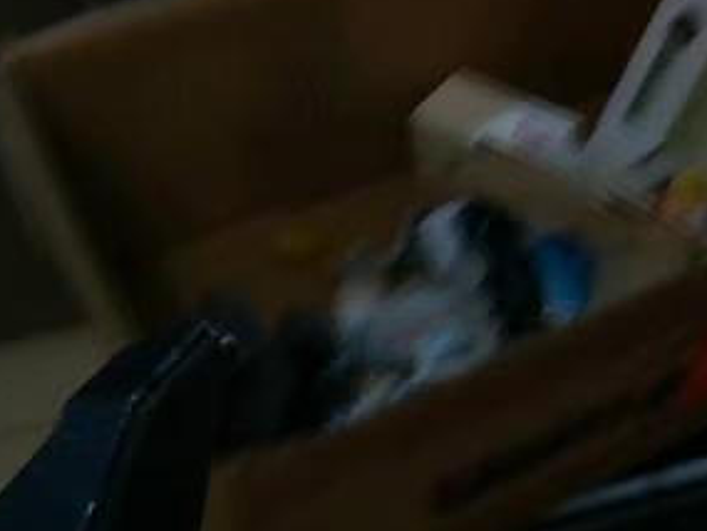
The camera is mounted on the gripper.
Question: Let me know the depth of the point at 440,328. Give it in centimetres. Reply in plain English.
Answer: Roughly 56.2 cm from the viewpoint.

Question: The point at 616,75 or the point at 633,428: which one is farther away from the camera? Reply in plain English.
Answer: My answer is the point at 616,75.

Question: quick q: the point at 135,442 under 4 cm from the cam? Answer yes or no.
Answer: No.

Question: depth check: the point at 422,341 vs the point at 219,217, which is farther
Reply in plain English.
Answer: Probably the point at 219,217.

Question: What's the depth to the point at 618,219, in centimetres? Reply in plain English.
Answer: The depth is 55.8 cm.

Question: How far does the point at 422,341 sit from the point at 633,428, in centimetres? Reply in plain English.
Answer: Straight line: 12.7 cm.

